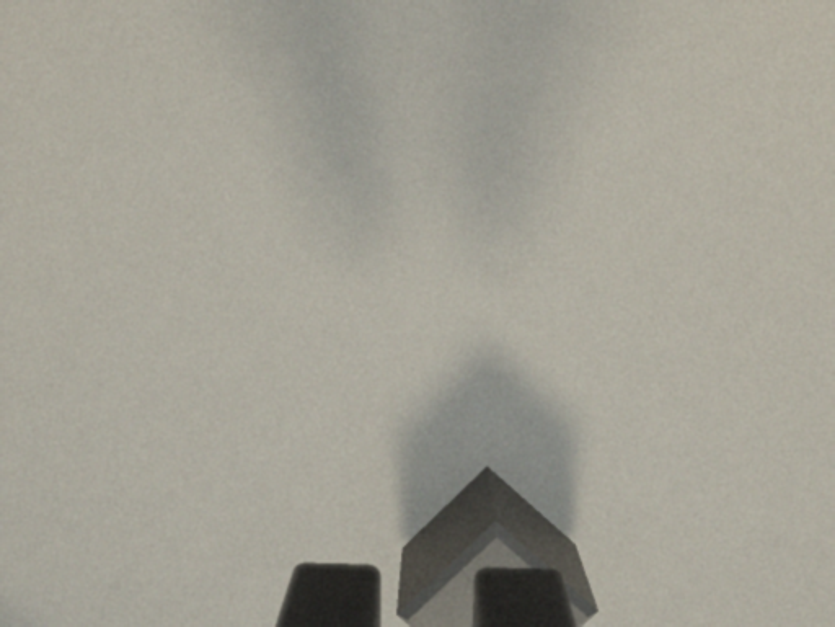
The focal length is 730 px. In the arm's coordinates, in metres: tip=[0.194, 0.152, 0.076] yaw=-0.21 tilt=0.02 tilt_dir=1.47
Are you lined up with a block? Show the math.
Block: at (477, 542)
Spot straight below the gripper: (430, 465)
Offset right in the image ~ 0.008 m
Offset up in the image ~ -0.002 m
Image right, in the arm's axes = (cos(yaw), sin(yaw)) = (cos(-0.21), sin(-0.21)) = (0.978, -0.208)
Image up, in the arm's axes = (-sin(yaw), cos(yaw)) = (0.208, 0.978)
Move = offset right * image right + offset up * image up = 0.008 * (0.978, -0.208) + (-0.002) * (0.208, 0.978) = (0.007, -0.004) m
New position = tip + move = (0.194, 0.152) + (0.007, -0.004) = (0.201, 0.148) m
Length of the move = sqrt(0.007**2 + (-0.004)**2) = 0.008 m
Lined up (within 0.02 m)? 0.008 < 0.02, so yes
